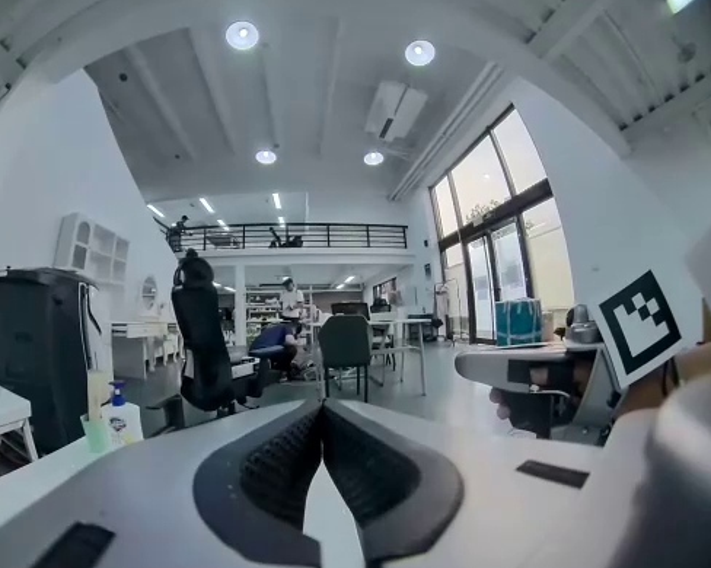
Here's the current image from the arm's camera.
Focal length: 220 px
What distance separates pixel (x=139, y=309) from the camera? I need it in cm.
Around 235.7 cm.

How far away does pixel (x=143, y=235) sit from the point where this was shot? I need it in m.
2.568 m.

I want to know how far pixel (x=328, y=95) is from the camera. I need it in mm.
Estimated at 4321 mm.

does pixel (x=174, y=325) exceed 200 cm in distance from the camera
yes

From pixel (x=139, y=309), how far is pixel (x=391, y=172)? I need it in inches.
I get 300.8 in.

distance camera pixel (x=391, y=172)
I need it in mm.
I'd say 6988 mm.

